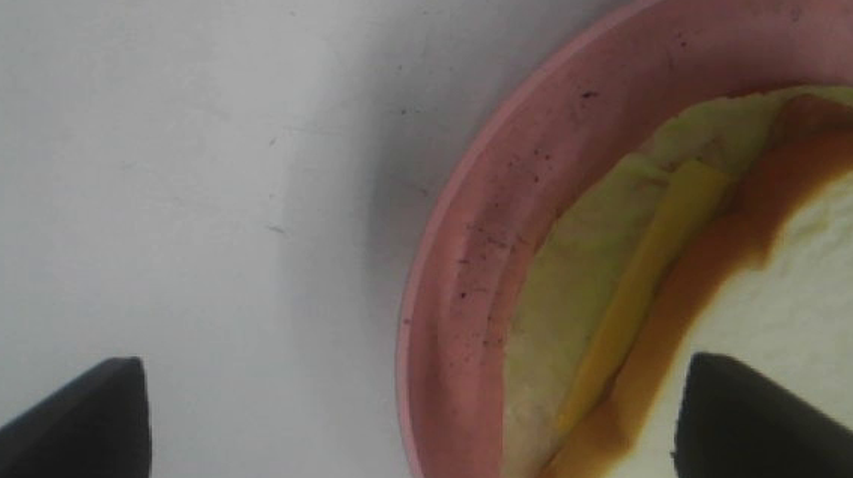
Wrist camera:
<question>Do you have the sandwich in sight?</question>
<answer>Yes.</answer>
